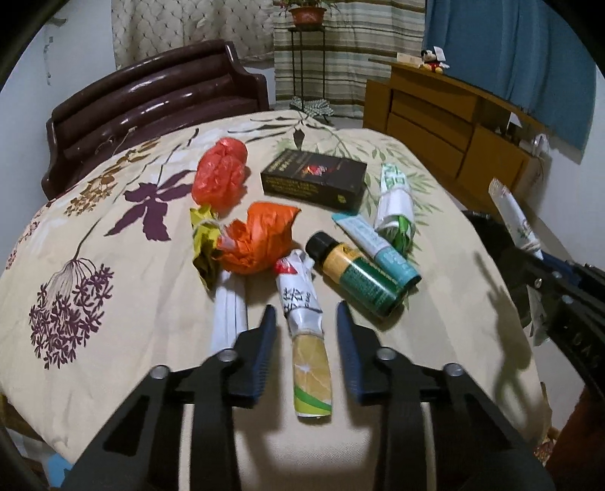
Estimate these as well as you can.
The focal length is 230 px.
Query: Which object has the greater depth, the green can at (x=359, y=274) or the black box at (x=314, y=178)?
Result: the black box
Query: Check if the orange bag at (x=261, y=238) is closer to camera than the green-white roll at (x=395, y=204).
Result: yes
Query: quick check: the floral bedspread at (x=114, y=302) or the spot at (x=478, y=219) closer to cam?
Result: the floral bedspread at (x=114, y=302)
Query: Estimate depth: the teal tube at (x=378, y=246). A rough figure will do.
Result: approximately 6 inches
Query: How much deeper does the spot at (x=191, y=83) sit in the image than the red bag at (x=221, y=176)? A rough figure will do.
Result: approximately 51 inches
